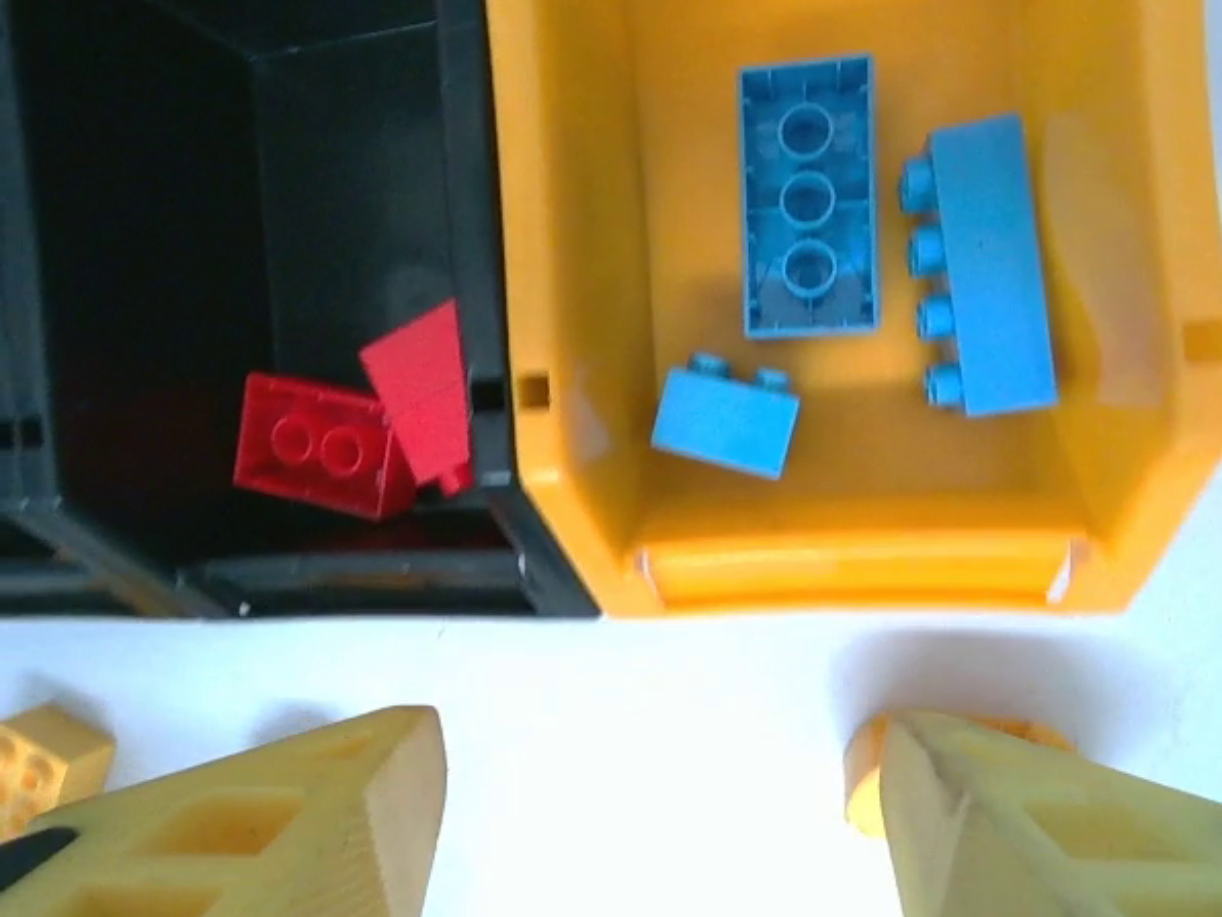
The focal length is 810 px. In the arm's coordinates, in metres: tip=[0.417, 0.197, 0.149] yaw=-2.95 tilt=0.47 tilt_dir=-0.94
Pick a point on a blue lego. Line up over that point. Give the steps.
Blue lego: pixel (808, 111)
Where the gripper would land: (749, 589)
Error right in the image ≈ 0.012 m
Error up in the image ≈ 0.112 m
Image right, in the arm's axes = (cos(yaw), sin(yaw)) = (cos(-2.95), sin(-2.95)) = (-0.982, -0.190)
Image up, in the arm's axes = (-sin(yaw), cos(yaw)) = (0.190, -0.982)
Move = error right · image right + error up · image up = 0.012 · (-0.982, -0.190) + 0.112 · (0.190, -0.982) = (0.009, -0.112) m
Target = tip + move = (0.417, 0.197) + (0.009, -0.112) = (0.426, 0.085) m
Distance to move = √(0.009² + (-0.112)²) = 0.112 m
Already lined up (within 0.02 m)? 0.112 ≥ 0.02, so no
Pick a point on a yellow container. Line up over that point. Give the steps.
Yellow container: pixel (905, 505)
Where the gripper would land: (749, 589)
Error right in the image ≈ 0.035 m
Error up in the image ≈ 0.019 m
Image right, in the arm's axes = (cos(yaw), sin(yaw)) = (cos(-2.95), sin(-2.95)) = (-0.982, -0.190)
Image up, in the arm's axes = (-sin(yaw), cos(yaw)) = (0.190, -0.982)
Move = error right · image right + error up · image up = 0.035 · (-0.982, -0.190) + 0.019 · (0.190, -0.982) = (-0.031, -0.025) m
Target = tip + move = (0.417, 0.197) + (-0.031, -0.025) = (0.386, 0.172) m
Distance to move = √((-0.031)² + (-0.025)²) = 0.040 m
Already lined up (within 0.02 m)? 0.040 ≥ 0.02, so no
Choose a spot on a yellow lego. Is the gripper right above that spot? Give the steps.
Yellow lego: pixel (56, 755)
Where the gripper would land: (749, 589)
Error right in the image ≈ -0.231 m
Error up in the image ≈ -0.072 m
Image right, in the arm's axes = (cos(yaw), sin(yaw)) = (cos(-2.95), sin(-2.95)) = (-0.982, -0.190)
Image up, in the arm's axes = (-sin(yaw), cos(yaw)) = (0.190, -0.982)
Move = error right · image right + error up · image up = -0.231 · (-0.982, -0.190) + (-0.072) · (0.190, -0.982) = (0.213, 0.115) m
Target = tip + move = (0.417, 0.197) + (0.213, 0.115) = (0.630, 0.312) m
Distance to move = √(0.213² + 0.115²) = 0.242 m
Lined up (within 0.02 m)? 0.242 ≥ 0.02, so no
